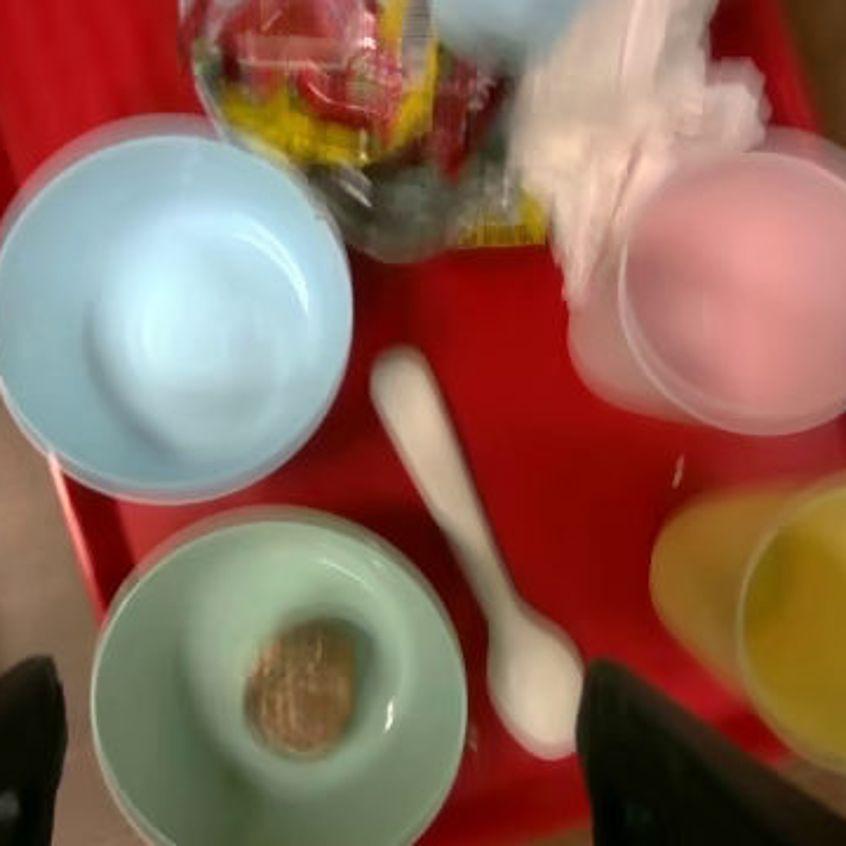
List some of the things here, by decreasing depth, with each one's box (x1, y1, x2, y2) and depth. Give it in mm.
1. light green bowl: [92, 510, 468, 846]; 278 mm
2. beige spoon: [371, 348, 583, 759]; 275 mm
3. brown round food: [244, 620, 357, 757]; 262 mm
4. crumpled white tissue: [510, 0, 766, 308]; 233 mm

